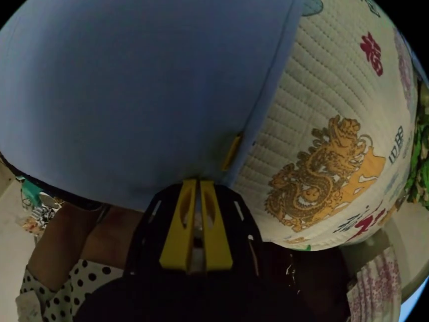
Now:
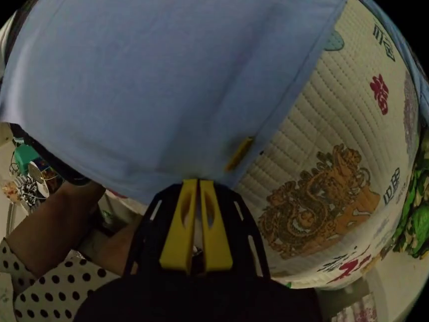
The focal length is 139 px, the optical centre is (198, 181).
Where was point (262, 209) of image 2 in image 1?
[266, 193]
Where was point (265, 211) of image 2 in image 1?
[270, 195]
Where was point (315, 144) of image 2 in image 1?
[308, 121]
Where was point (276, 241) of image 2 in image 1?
[285, 217]
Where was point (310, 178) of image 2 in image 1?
[308, 157]
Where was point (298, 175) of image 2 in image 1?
[295, 157]
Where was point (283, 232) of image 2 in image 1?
[290, 209]
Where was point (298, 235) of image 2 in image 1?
[305, 209]
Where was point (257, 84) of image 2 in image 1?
[232, 77]
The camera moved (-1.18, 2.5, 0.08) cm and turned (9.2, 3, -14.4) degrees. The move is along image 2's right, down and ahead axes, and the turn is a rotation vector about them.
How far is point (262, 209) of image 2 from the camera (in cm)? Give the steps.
Match in image 1: (266, 193)
Lens distortion: small
With the camera's turn undone = (266, 193) rotated by (-9.2, -3, 14.4) degrees = (252, 231)
Disparity in y = 231 - 209 = 22 px
Pixels from centre = 231 - 181 = 50 px
Depth = (focal length * move down - pixels from centre * move ahead) / disparity = (139 * 2.5 - 50 * 0.08) / 22 = (347.5 - 4) / 22 = 343.5 / 22 = 15.6 cm
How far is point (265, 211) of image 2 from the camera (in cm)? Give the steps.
Match in image 1: (270, 195)
Lens distortion: too large to triangulate
Depth by eye ≈ 15.7 cm
